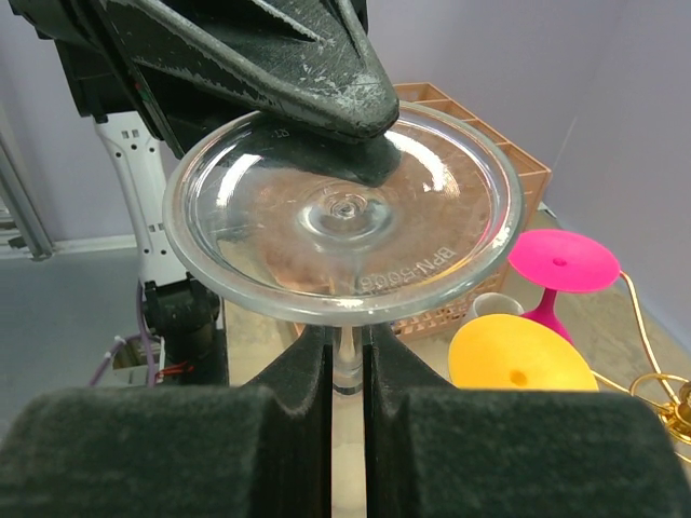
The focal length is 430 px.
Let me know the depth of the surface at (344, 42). 10.4 cm
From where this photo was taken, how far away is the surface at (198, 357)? 57.8 cm
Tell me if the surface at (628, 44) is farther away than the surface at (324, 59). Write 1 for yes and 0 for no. 1
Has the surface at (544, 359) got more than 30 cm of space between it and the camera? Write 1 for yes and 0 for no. 0
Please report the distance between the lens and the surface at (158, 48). 10.6 cm
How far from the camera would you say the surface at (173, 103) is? 12.7 cm
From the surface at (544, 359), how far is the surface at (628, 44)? 78.5 cm
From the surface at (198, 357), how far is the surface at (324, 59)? 54.9 cm
